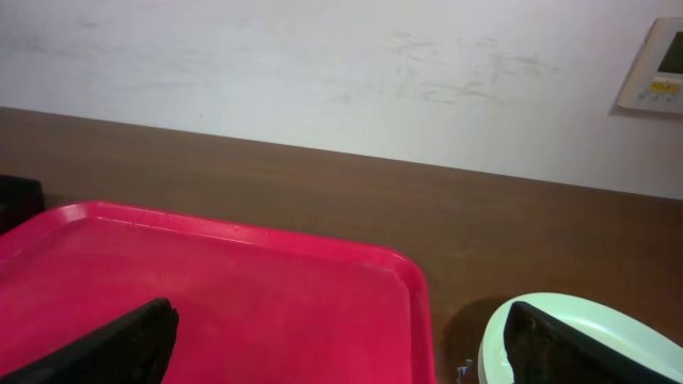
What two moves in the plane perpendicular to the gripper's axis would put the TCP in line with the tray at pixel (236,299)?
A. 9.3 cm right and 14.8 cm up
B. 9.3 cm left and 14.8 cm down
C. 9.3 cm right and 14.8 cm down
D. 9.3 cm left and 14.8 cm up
B.
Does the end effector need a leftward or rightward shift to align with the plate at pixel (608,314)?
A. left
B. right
B.
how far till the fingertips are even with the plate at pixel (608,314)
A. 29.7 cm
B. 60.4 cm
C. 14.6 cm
C.
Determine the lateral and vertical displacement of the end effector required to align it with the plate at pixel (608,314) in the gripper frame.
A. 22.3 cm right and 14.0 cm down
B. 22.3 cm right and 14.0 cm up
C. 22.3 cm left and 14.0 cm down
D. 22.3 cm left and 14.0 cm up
A.
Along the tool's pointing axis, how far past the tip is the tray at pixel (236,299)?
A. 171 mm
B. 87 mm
A.
